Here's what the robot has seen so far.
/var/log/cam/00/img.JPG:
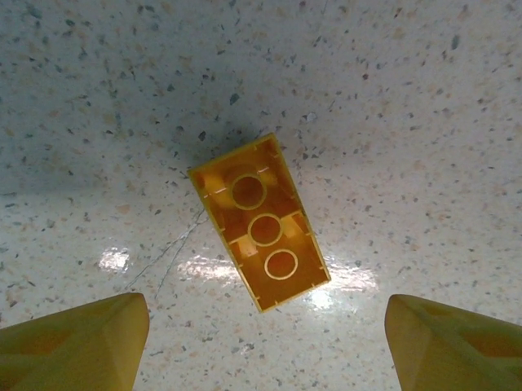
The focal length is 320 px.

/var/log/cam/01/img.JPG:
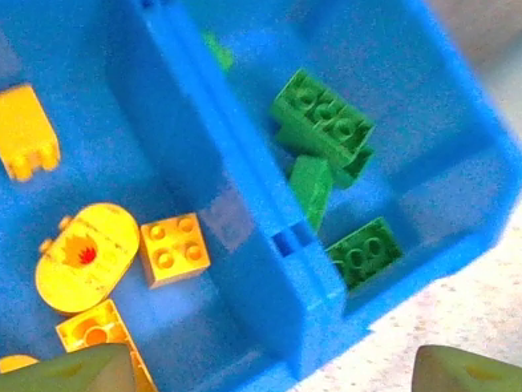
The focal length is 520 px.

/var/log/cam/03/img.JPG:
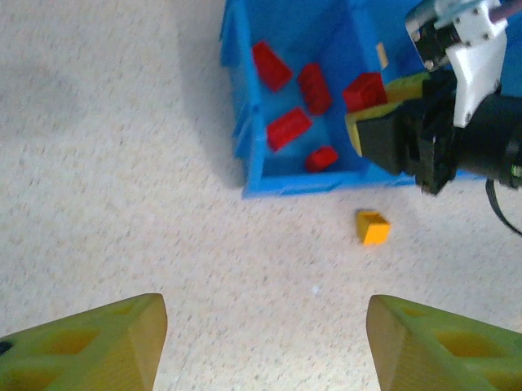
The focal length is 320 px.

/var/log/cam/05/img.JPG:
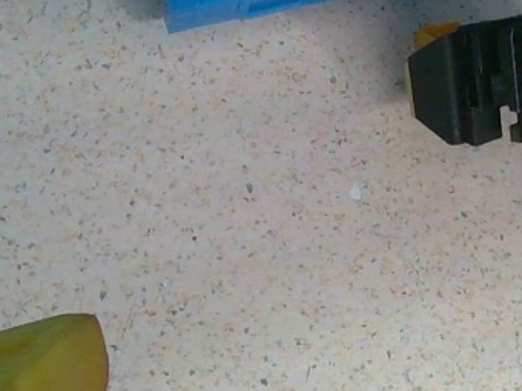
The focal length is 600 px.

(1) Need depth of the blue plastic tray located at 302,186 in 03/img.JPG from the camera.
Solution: Looks like 358 mm.
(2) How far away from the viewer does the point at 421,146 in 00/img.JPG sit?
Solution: Roughly 141 mm.
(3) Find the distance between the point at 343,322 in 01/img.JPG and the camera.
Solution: I'd estimate 289 mm.
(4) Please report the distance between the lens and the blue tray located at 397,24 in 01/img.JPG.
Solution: It's 317 mm away.
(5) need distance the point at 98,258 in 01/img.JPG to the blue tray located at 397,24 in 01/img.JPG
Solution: Roughly 226 mm.
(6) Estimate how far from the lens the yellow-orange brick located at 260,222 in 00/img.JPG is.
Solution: Roughly 119 mm.
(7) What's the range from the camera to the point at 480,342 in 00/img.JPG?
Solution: 69 mm or so.
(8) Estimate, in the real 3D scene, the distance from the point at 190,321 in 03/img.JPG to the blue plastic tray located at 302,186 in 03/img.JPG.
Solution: Somewhere around 191 mm.
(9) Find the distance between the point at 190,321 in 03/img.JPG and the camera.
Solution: It's about 340 mm away.
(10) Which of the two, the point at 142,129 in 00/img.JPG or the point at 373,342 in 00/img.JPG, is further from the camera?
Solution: The point at 373,342 in 00/img.JPG is the more distant one.
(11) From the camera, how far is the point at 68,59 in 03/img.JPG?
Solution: The point at 68,59 in 03/img.JPG sits about 383 mm away.
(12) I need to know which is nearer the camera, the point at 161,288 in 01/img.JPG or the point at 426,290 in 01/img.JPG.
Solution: That would be the point at 161,288 in 01/img.JPG.
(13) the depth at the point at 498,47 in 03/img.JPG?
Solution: Estimated at 207 mm.
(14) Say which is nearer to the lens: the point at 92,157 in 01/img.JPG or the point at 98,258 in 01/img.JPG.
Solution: The nearer one is the point at 98,258 in 01/img.JPG.
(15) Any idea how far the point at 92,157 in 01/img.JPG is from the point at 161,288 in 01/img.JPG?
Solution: Approximately 94 mm.
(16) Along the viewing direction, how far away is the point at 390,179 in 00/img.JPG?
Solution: The depth is 143 mm.
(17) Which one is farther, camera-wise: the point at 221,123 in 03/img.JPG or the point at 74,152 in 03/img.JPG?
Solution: That would be the point at 221,123 in 03/img.JPG.
